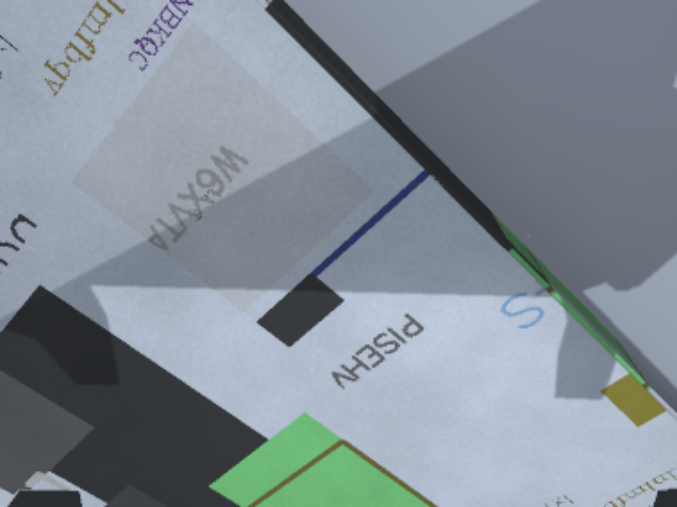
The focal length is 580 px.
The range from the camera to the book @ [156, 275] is 11.9 cm.
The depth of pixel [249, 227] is 11.4 cm.
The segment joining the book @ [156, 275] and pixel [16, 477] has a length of 7.8 cm.
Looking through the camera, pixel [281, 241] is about 11.6 cm away.
